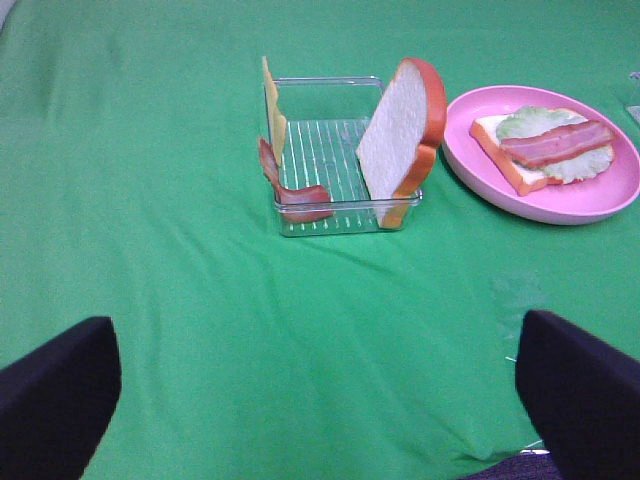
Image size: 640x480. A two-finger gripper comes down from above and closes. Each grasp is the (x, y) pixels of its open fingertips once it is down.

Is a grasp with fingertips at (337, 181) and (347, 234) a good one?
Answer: Yes

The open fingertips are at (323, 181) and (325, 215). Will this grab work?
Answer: No

